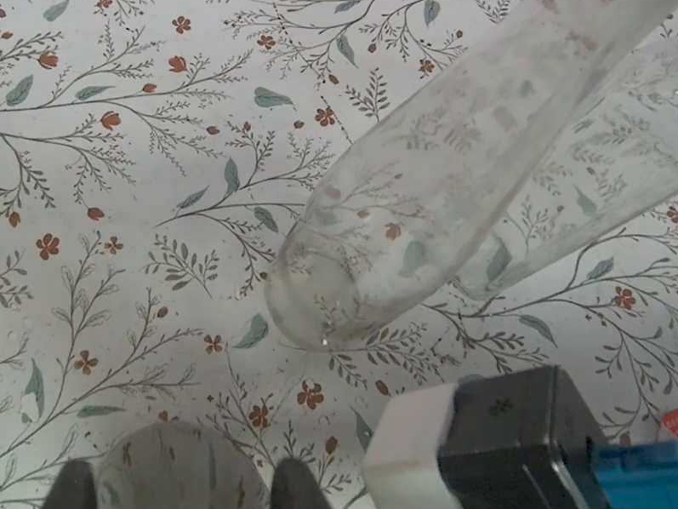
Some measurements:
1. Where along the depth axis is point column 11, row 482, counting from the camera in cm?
Approximately 31.4 centimetres
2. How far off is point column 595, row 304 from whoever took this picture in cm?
Approximately 47.2 centimetres
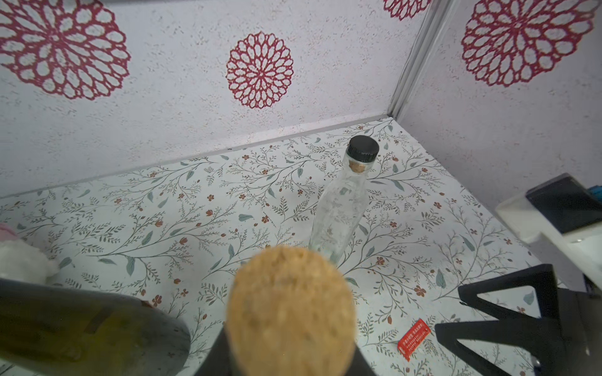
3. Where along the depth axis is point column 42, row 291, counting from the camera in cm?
Approximately 15.3 centimetres
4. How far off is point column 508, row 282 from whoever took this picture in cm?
Approximately 20.8 centimetres
